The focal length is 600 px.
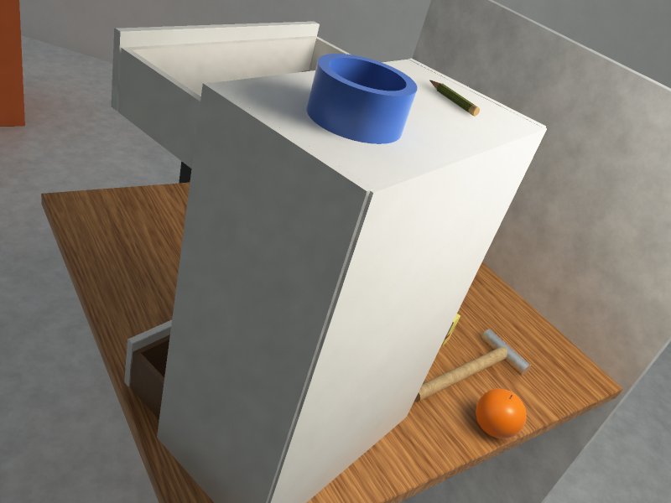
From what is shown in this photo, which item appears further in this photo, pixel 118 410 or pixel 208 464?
pixel 118 410

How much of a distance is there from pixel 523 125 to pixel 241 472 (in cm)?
54.4

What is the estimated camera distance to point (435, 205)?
0.596m

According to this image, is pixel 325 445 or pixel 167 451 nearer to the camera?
pixel 325 445

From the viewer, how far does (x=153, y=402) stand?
2.905 feet

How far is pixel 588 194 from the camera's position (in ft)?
4.075

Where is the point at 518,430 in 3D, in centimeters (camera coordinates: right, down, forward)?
(30.7, 30.0, 100.7)

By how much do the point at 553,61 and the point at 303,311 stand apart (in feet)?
3.155

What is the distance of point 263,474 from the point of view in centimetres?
71.1

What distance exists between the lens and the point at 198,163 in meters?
0.615

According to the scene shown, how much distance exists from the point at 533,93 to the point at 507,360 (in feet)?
1.908

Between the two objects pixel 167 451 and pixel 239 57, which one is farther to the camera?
pixel 167 451

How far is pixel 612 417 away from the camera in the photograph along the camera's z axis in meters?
2.460

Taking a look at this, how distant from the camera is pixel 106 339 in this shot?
3.289 ft

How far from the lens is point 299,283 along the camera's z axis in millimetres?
568

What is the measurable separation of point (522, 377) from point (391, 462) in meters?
0.379

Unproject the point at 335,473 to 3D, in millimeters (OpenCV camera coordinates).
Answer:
(1, 326, 884)
